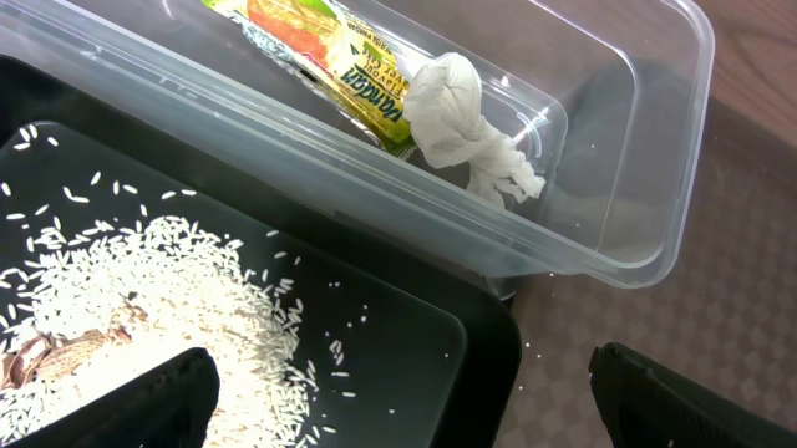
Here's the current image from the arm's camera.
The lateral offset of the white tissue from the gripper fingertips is 1.0 inches to the right.
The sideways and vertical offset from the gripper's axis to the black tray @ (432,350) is 0.7 inches to the right and 3.2 inches down.
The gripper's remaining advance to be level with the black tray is 3.7 inches.
